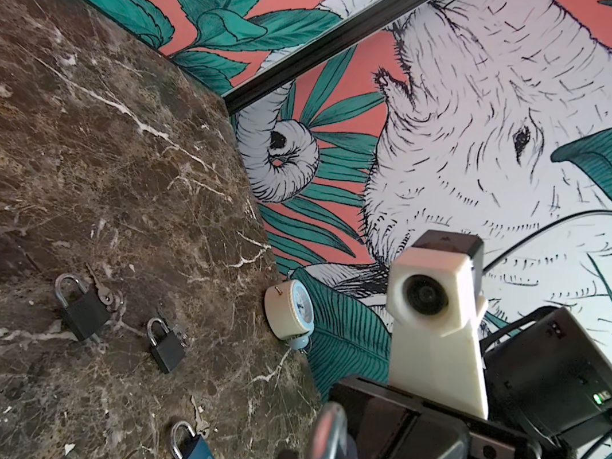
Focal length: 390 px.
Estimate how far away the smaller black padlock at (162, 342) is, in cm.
37.5
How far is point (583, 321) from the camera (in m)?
0.63
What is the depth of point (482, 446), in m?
0.18
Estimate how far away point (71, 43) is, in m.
0.42
